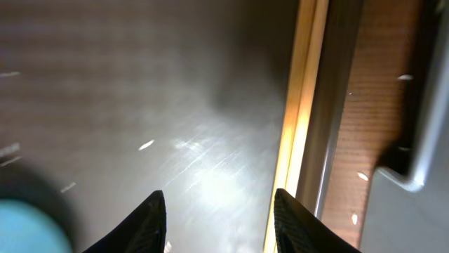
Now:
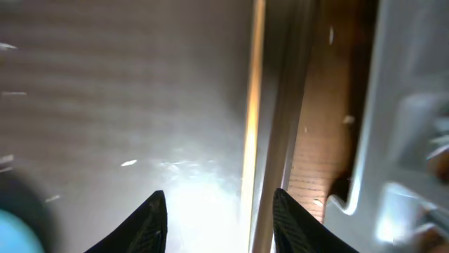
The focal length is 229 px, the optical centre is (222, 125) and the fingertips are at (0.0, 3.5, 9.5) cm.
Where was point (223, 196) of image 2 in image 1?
[254, 176]
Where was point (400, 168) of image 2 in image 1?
out of view
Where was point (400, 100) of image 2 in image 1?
out of view
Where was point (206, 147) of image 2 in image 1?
[236, 123]
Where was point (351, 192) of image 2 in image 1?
[416, 167]
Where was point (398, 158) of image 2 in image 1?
out of view
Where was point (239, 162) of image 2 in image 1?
[274, 136]
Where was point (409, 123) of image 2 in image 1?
out of view
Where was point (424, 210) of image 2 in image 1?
out of view
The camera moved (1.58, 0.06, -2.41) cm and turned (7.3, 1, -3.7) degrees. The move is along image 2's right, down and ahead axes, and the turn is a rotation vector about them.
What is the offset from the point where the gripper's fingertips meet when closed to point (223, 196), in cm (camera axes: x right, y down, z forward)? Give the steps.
Match in image 1: (254, 176)
Lens distortion: small
Corrected for the turn = (254, 176) rotated by (-7.3, -1, 3.7) degrees = (247, 209)
Disparity in x = 247 − 223 = 24 px
Pixels from centre = 247 − 222 = 25 px
Depth = (focal length × move right − pixels from centre × move ahead) / disparity = (229 × 1.58 − 25 × (-2.41)) / 24 = (361.82 − (-60.25)) / 24 = 422.07 / 24 = 17.6 cm
Right of the camera = (x − centre x) × depth / focal length = (223 − 222) × 17.6 / 229 = 0.1 cm
Down from the camera = (y − centre y) × depth / focal length = (196 − 125) × 17.6 / 229 = 5.5 cm
From the fingertips = (right, down, depth) − fingertips = (0.1, 5.5, 17.6) − (0.0, 3.5, 9.5) = (0.1, 2.0, 8.1) cm
Between the fingers? no
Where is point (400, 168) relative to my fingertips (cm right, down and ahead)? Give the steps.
Match in image 1: out of view, so can't triangulate
Depth by eye ≈ 10.5 cm
Right of the camera = (x − centre x) × depth / focal length = (400 − 222) × 10.5 / 229 = 8.2 cm
Down from the camera = (y − centre y) × depth / focal length = (168 − 125) × 10.5 / 229 = 2.0 cm
From the fingertips = (right, down, depth) − fingertips = (8.2, 2.0, 10.5) − (0.0, 3.5, 9.5) = (8.2, -1.5, 1.0) cm
Between the fingers? no
